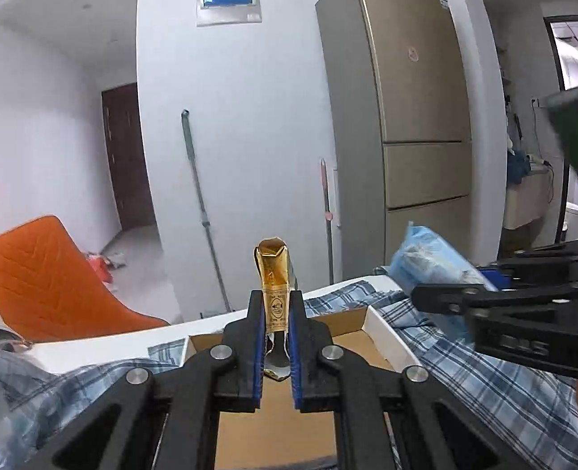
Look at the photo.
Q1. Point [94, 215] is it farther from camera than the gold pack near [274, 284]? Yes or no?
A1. Yes

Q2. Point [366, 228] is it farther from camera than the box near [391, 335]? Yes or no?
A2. Yes

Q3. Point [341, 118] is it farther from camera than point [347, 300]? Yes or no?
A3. Yes

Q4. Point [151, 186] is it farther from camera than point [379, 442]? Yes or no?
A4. Yes

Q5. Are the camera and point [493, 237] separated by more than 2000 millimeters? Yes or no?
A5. No

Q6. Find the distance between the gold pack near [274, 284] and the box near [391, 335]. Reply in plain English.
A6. ~231 millimeters

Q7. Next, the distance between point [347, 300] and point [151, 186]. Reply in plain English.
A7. The distance is about 1122 millimeters.

